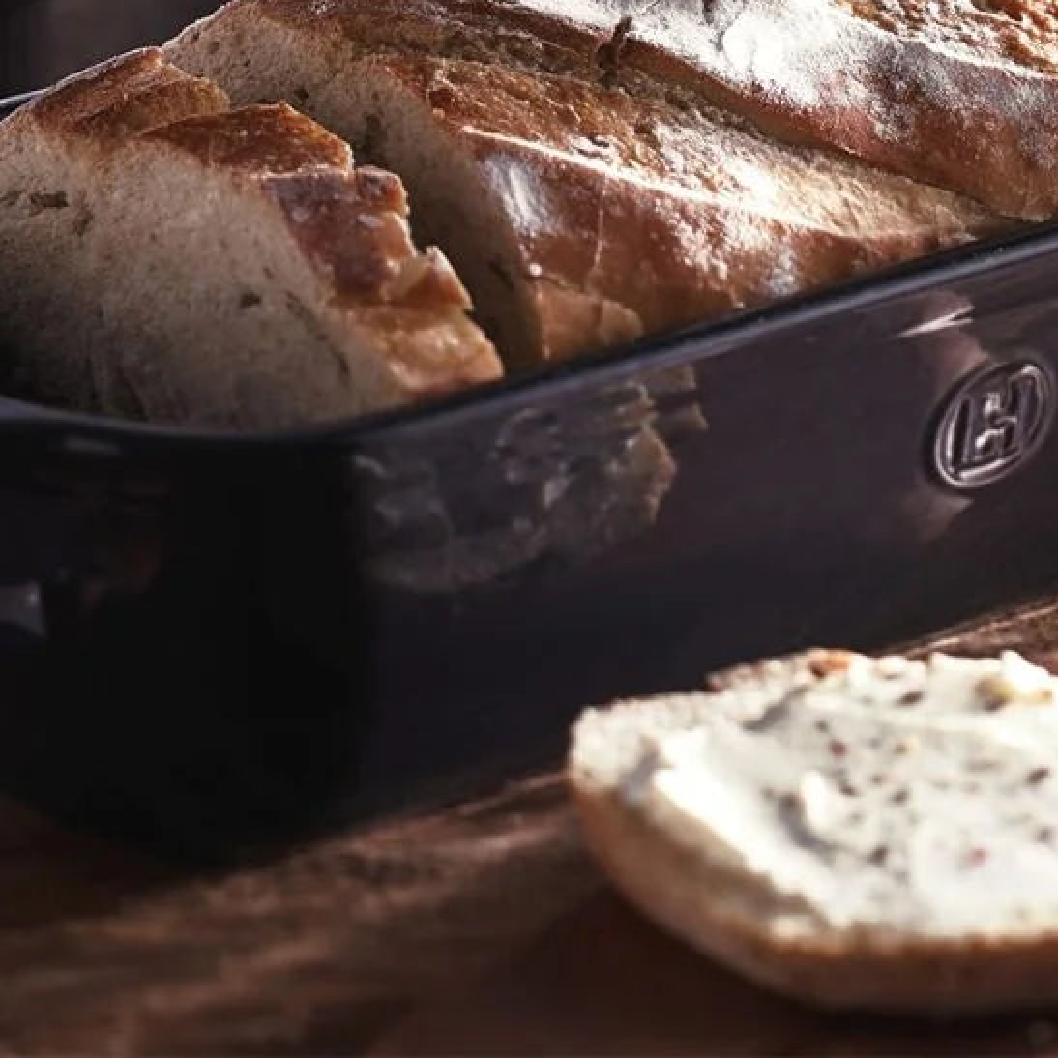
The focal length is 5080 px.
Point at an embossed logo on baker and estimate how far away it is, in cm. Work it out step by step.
Pixel: (991, 424)
Edges: (940, 478), (1043, 368)
Apparent size = √((1043 - 940)² + (478 - 368)²) = 151 px
True size ≈ 2.2 cm
Distance from the camera = focal length × true size / apparent size = 5080 × 2.2 / 151 = 74.0 cm
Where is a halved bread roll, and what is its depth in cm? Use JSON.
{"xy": [944, 828], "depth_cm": 67.7}
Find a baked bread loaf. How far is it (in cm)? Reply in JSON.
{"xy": [786, 72], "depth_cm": 74.7}
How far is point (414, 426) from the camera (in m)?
0.667
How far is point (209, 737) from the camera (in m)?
0.684
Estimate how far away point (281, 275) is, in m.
0.701
